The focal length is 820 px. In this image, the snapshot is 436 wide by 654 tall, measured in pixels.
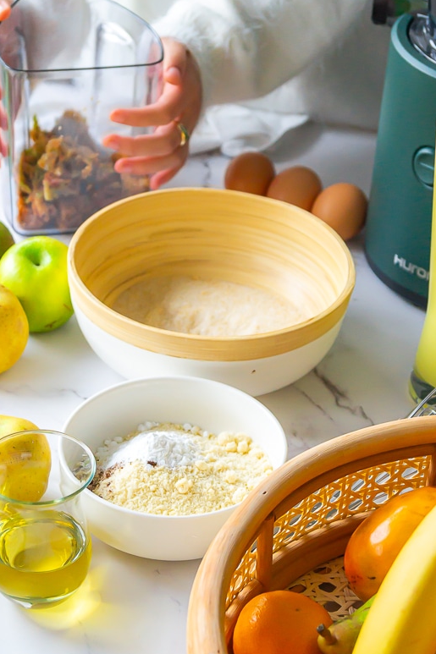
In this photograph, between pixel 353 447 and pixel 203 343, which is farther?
pixel 203 343

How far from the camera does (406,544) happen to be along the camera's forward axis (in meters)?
0.43

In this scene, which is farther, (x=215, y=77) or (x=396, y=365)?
(x=215, y=77)

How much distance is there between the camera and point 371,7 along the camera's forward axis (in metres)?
1.21

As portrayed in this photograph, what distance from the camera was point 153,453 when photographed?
2.26 feet

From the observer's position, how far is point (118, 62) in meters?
1.06

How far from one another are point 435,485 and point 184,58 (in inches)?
26.4

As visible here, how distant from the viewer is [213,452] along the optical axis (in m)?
0.72

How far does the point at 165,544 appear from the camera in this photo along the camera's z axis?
0.64 metres

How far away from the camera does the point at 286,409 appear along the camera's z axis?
33.6 inches

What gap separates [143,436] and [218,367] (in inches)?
4.0

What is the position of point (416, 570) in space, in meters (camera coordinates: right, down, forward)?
(0.10, 0.12, 0.41)

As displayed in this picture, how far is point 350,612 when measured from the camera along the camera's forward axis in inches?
23.7

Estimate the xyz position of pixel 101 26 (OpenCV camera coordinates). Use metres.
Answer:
(-0.15, -0.39, 1.05)

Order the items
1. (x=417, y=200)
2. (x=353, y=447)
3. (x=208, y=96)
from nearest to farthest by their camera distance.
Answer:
(x=353, y=447), (x=417, y=200), (x=208, y=96)

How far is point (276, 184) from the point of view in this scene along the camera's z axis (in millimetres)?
1080

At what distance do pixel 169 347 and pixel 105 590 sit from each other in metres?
0.22

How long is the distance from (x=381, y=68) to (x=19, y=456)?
93cm

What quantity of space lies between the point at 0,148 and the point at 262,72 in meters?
0.39

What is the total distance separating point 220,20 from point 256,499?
78 centimetres

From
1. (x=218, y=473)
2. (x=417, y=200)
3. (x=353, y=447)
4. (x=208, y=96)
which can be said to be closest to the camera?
(x=353, y=447)

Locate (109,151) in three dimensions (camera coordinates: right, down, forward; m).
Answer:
(-0.13, -0.22, 1.00)

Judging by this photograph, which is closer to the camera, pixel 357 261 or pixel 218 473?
pixel 218 473
